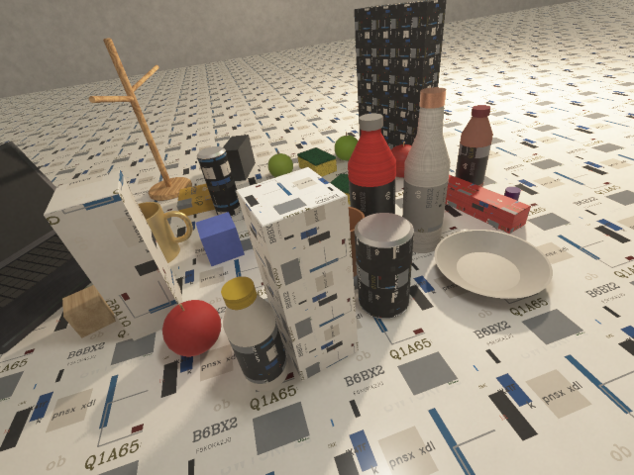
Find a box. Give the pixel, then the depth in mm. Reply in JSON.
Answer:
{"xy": [116, 249], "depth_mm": 363}

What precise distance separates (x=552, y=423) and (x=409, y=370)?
0.13m

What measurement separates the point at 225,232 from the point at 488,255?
1.321 feet

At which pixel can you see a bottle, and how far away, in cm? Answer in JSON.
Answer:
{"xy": [475, 146], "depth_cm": 58.0}

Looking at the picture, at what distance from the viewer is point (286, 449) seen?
1.000ft

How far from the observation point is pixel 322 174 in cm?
76.4

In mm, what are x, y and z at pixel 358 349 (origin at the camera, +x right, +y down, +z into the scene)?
(48, 131, 379)

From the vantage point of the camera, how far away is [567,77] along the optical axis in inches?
47.36

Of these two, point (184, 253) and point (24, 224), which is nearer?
point (184, 253)

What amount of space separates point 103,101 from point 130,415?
52.1cm

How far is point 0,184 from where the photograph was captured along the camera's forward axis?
61.7 centimetres

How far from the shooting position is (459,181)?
1.971 ft

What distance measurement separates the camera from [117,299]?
0.39 meters

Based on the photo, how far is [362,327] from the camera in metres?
0.41

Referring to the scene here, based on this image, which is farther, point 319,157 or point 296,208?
point 319,157

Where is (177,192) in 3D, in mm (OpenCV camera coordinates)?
(-326, -106, 764)

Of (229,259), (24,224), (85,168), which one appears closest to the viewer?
(229,259)

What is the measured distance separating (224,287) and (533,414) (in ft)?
1.02

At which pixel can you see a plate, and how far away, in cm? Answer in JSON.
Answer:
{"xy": [493, 263], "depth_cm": 46.4}

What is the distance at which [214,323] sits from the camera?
38.7cm
